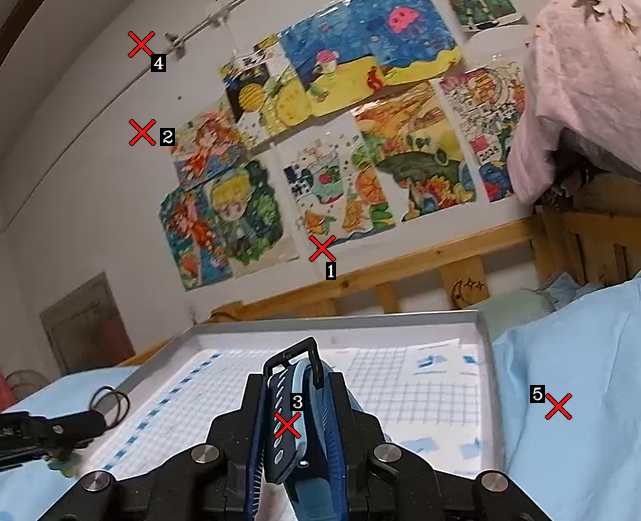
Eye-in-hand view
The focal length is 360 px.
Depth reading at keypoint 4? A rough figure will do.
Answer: Its depth is about 1.21 m.
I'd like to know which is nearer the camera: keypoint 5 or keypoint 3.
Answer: Pretty sure it's keypoint 3.
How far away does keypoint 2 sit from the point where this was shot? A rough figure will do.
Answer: Depth: 1.27 m.
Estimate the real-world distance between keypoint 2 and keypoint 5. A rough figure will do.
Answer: I get 1.52 m.
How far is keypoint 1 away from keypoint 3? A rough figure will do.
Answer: They're about 1.01 m apart.
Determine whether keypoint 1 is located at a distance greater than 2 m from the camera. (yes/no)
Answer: No.
